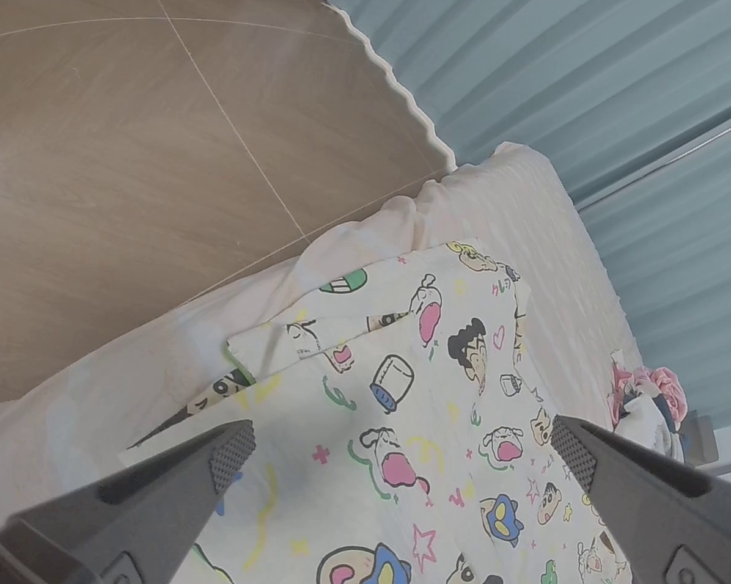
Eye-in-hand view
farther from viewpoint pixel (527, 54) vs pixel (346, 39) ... pixel (346, 39)
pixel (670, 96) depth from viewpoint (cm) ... 75.5
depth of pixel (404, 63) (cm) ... 136.2
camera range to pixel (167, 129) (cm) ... 59.6
